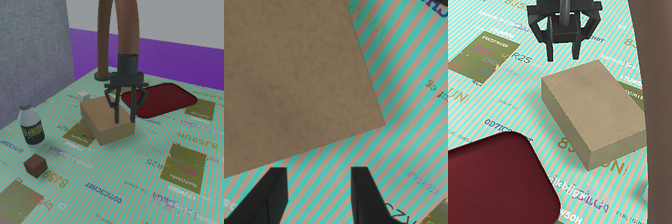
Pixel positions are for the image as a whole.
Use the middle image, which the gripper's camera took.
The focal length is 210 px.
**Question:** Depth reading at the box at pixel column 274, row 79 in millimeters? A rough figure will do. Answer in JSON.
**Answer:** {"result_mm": 125}

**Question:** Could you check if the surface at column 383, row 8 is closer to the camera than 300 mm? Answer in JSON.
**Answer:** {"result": true}

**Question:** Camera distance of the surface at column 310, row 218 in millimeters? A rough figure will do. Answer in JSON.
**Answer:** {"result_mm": 223}

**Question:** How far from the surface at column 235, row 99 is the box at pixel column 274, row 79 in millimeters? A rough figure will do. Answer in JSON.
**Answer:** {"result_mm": 29}

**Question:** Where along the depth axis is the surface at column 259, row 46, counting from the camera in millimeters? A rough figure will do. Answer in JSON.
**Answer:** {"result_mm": 120}

